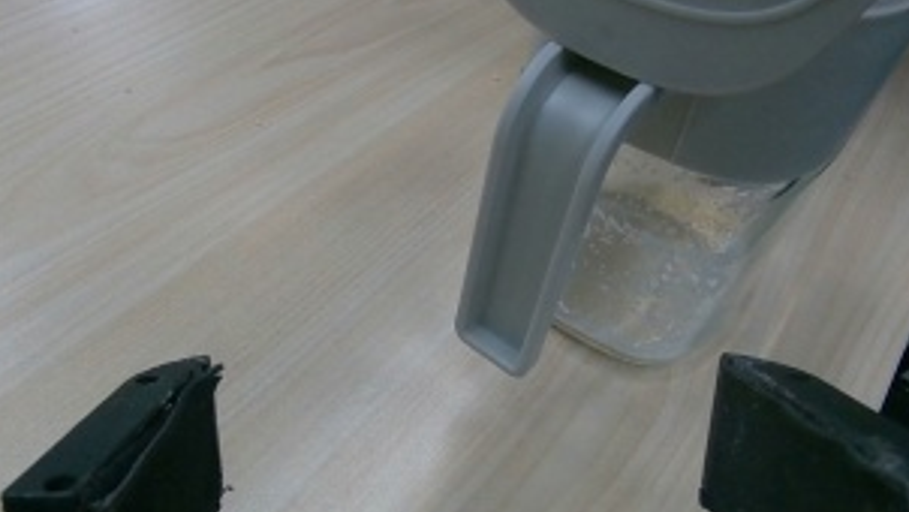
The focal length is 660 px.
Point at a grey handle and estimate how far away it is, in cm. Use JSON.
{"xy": [573, 106], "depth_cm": 12.0}
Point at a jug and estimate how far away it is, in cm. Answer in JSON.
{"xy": [618, 254], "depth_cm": 16.7}
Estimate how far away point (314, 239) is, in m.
0.219
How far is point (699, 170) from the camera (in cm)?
13.7
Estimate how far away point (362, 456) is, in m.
0.171
